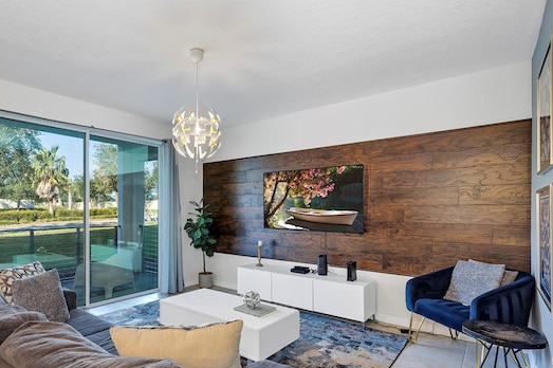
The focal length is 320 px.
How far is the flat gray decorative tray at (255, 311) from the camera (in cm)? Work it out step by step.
Edge pixels: (233, 309), (276, 309)
Actual span ~ 37.1 cm
Span in the image = 276 - 233 = 43 px
Distance = focal length * actual span / span in the image = 320 * 37.1 / 43 = 276.1 cm
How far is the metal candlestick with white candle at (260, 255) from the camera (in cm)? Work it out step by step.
Edge pixels: (259, 240), (259, 266)
Actual span ~ 38.8 cm
Span in the image = 266 - 240 = 26 px
Distance = focal length * actual span / span in the image = 320 * 38.8 / 26 = 477.5 cm
